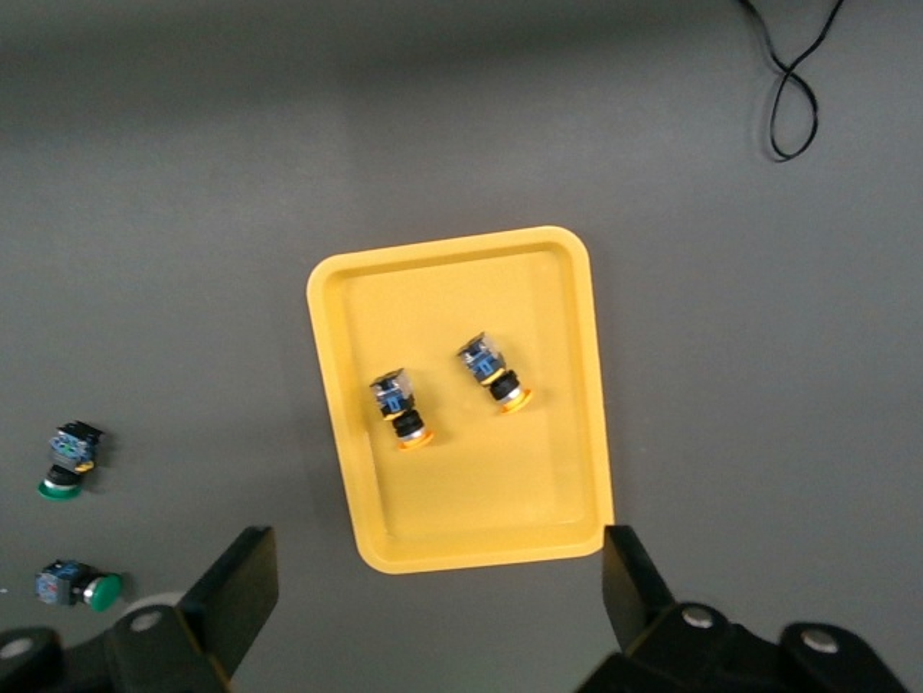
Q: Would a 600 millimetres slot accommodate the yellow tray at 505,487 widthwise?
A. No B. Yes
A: B
